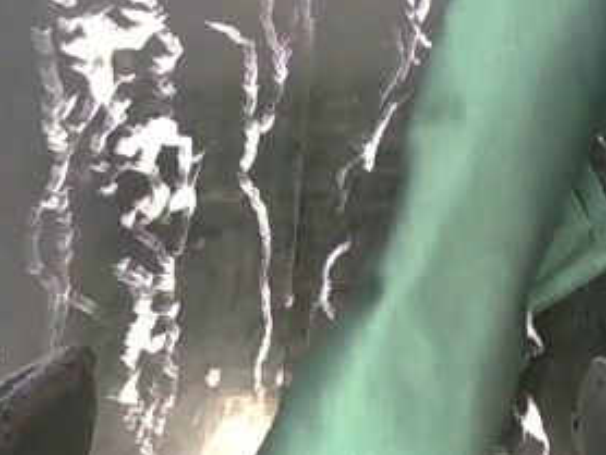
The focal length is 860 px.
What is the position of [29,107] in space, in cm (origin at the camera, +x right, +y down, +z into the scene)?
(-11.9, -5.2, 38.0)

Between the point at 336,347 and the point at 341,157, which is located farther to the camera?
the point at 341,157

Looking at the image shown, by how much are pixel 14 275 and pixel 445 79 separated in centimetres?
20.2

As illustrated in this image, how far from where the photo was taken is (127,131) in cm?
36.5

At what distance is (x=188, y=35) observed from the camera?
363 millimetres

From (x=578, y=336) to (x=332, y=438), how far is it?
96mm

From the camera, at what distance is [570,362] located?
30.2 cm

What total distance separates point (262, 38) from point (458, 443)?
0.592 ft

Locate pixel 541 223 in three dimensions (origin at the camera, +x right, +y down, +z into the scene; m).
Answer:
(0.079, -0.001, 0.280)

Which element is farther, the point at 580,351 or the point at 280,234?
the point at 280,234

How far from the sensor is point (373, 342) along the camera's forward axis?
28.2 centimetres

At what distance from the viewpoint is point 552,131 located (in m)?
0.278

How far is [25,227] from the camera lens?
14.63 inches

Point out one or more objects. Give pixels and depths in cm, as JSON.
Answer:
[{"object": "napkin", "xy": [447, 369], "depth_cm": 27.6}]

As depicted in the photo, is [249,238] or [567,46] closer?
[567,46]

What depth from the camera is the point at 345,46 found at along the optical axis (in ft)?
1.127

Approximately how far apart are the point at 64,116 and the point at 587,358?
0.778 feet

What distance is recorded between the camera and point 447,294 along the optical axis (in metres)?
0.277
